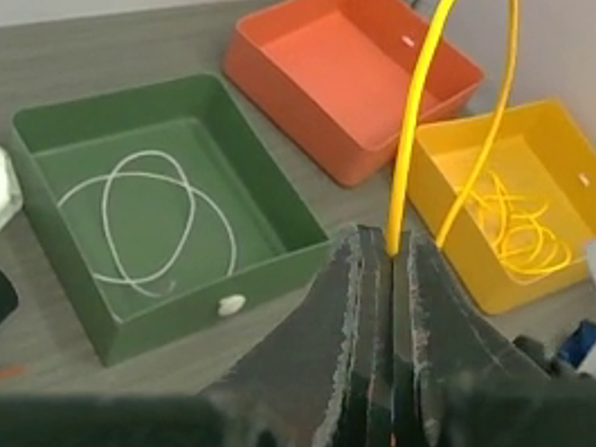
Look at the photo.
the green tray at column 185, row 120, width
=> 19.4 cm
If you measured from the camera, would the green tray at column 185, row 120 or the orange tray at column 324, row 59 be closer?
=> the green tray
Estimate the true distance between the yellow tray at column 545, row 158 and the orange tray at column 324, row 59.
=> 25.9 cm
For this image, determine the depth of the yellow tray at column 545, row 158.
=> 95.6 cm
